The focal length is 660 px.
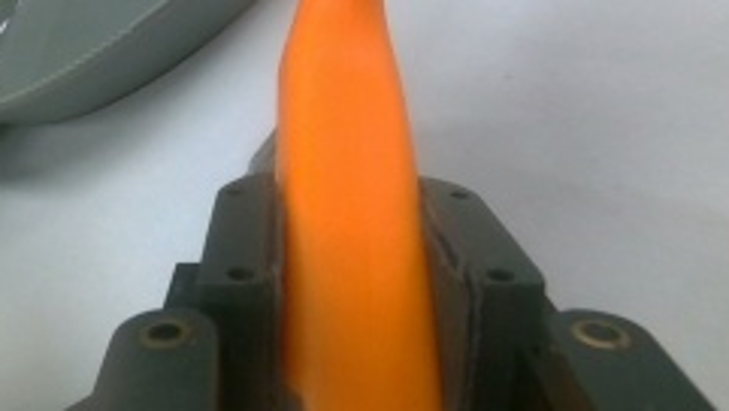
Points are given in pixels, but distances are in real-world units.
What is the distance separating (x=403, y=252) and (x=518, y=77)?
95 mm

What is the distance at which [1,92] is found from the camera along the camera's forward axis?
0.848ft

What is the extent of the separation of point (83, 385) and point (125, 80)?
0.348 ft

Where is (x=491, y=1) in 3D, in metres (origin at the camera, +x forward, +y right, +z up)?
(0.188, 0.035, 0.057)

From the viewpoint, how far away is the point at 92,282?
0.187 metres

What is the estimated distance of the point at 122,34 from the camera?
20.3 cm

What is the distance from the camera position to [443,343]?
8.5 cm

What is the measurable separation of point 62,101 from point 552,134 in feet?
0.529

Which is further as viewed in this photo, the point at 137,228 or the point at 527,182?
the point at 137,228

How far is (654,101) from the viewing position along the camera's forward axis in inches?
5.99

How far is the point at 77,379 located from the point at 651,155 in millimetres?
151

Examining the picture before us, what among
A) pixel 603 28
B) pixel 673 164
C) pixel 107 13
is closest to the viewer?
pixel 673 164

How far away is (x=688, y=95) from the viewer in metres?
0.150

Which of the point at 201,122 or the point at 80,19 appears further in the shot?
the point at 80,19

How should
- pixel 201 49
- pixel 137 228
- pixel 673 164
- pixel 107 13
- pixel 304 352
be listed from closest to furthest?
pixel 304 352 < pixel 673 164 < pixel 137 228 < pixel 201 49 < pixel 107 13

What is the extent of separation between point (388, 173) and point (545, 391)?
0.035m

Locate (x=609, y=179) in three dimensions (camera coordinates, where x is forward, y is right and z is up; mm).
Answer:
(146, 51, 6)

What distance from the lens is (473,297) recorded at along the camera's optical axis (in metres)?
0.078

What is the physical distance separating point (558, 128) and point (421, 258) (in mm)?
79

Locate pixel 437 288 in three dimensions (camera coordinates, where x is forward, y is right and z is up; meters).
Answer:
(0.088, 0.009, -0.011)

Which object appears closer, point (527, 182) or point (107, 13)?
point (527, 182)

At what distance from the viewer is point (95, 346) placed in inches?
6.84

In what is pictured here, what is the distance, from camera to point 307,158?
0.299 feet
